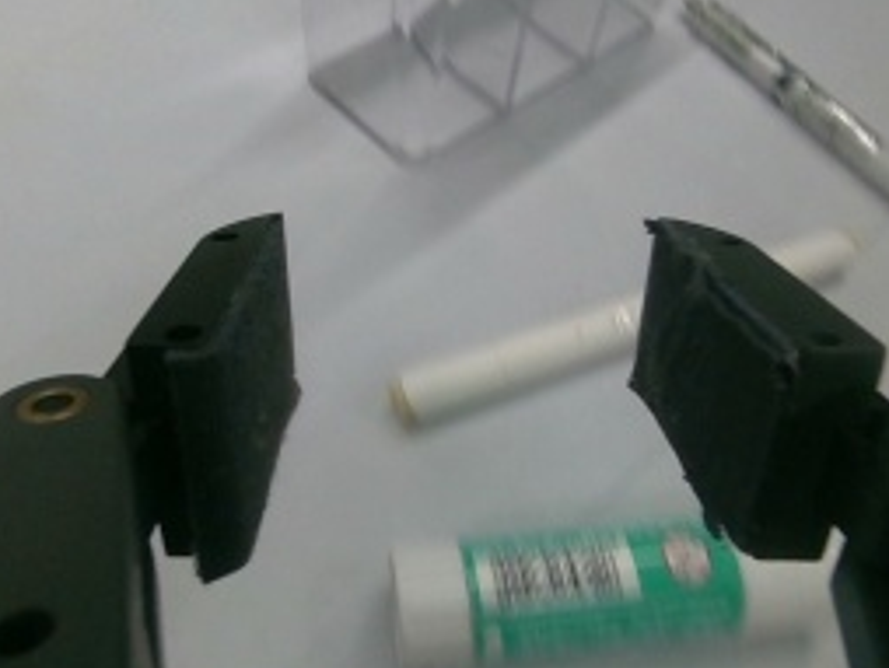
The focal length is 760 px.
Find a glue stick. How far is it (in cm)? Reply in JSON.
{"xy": [523, 596], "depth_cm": 15.0}
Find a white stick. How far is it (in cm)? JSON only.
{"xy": [460, 382], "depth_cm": 19.2}
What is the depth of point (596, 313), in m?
0.204
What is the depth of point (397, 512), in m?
0.183
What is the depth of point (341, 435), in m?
0.192
